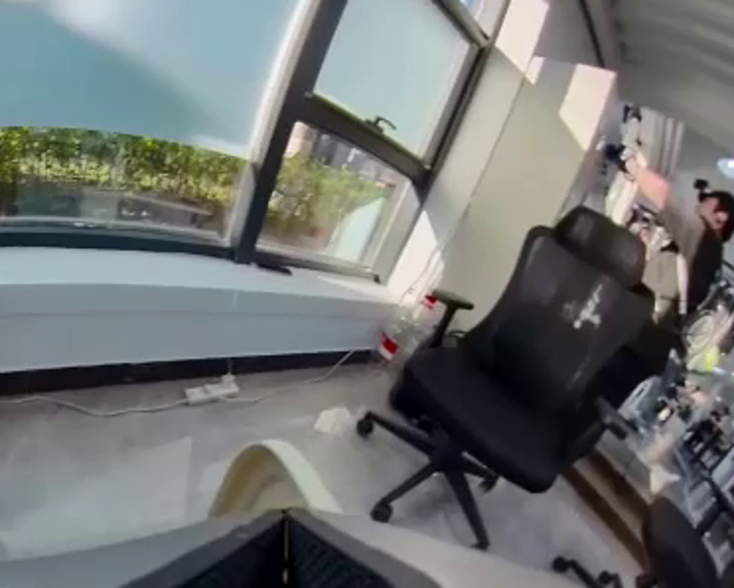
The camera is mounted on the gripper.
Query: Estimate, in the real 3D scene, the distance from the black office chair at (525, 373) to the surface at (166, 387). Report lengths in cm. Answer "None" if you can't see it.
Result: 124.5cm
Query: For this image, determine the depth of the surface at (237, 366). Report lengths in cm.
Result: 104.8cm
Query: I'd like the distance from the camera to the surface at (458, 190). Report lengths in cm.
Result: 156.9cm
